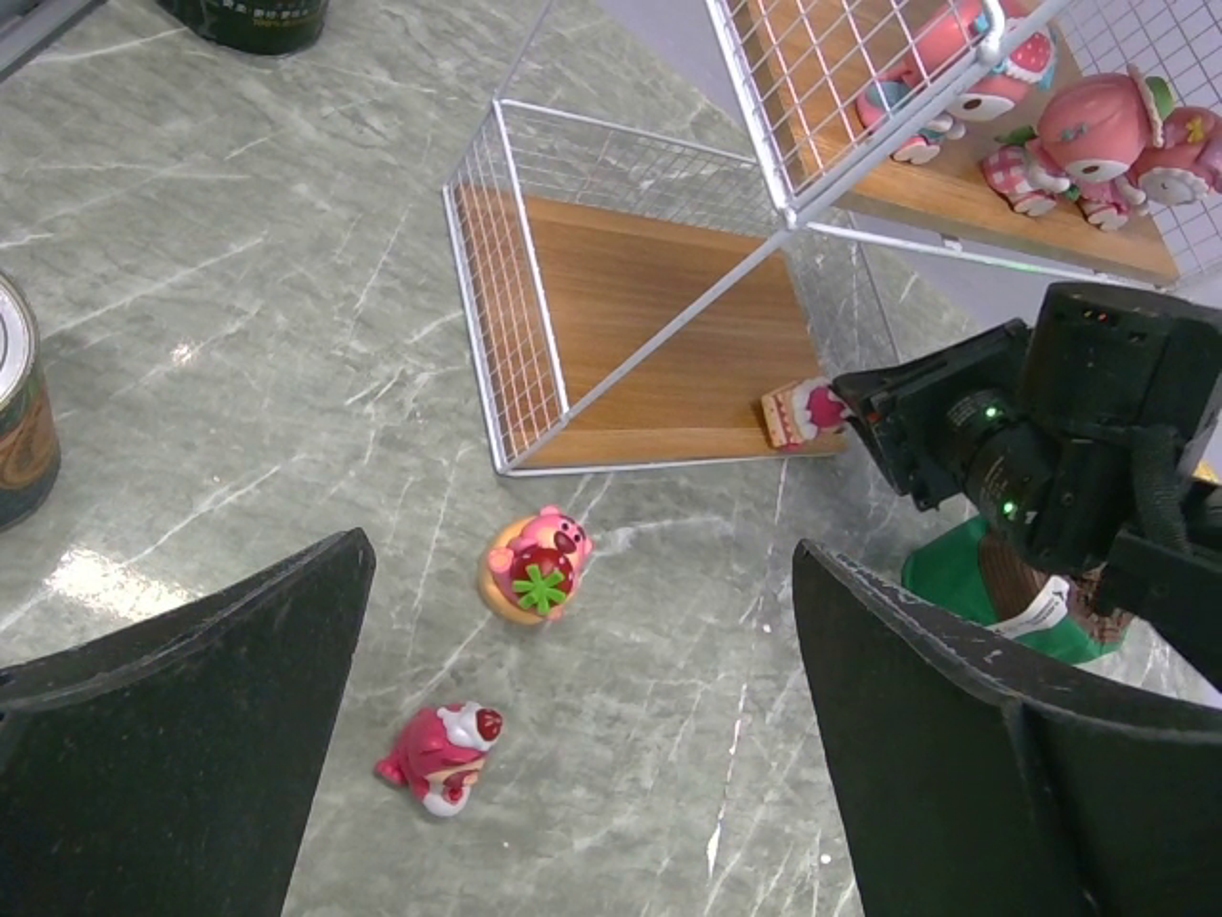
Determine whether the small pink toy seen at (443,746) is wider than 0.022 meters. Yes
